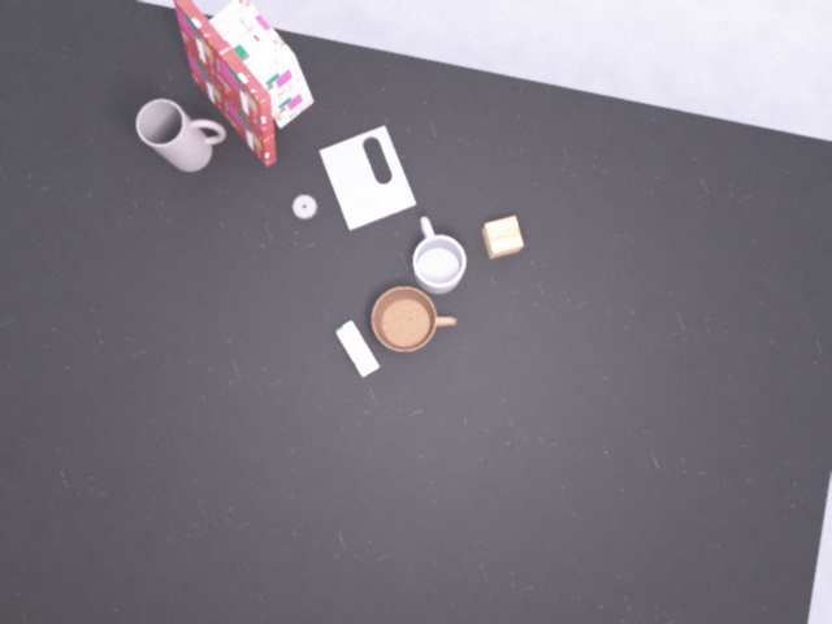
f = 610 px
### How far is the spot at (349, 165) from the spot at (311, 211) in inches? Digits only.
3.5

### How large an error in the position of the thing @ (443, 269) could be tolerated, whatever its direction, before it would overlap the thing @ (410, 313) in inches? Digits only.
0.5

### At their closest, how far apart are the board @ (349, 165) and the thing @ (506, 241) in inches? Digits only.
4.1

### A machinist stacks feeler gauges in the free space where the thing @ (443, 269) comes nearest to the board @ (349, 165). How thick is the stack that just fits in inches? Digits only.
1.6

